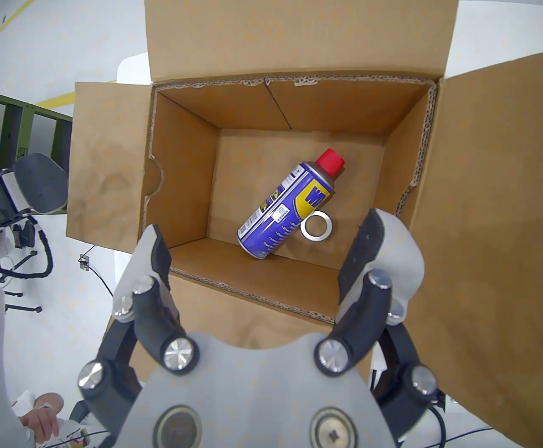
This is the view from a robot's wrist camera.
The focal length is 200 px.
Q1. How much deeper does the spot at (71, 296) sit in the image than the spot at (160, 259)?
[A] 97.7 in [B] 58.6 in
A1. B

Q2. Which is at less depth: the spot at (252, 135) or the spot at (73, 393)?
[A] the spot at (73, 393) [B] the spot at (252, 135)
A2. B

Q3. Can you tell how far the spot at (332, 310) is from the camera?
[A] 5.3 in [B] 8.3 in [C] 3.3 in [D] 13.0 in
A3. B

